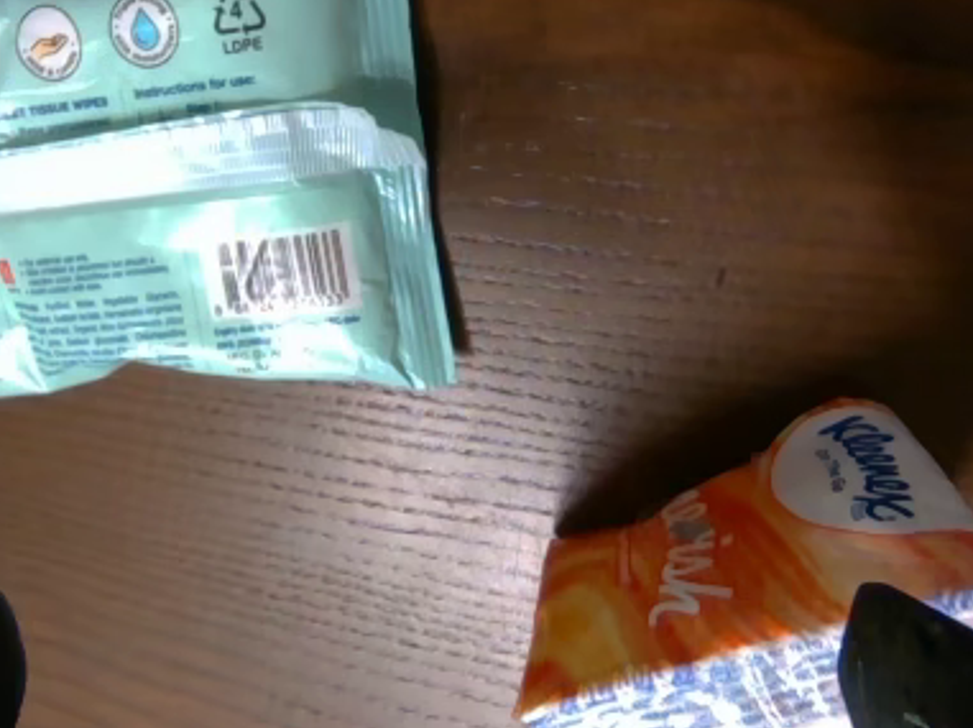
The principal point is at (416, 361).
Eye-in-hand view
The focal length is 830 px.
Report the vector from the camera to the barcode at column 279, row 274 as three numbers in centimetres, with axes x right, y up, z backward.
(-2.5, 1.6, -15.3)
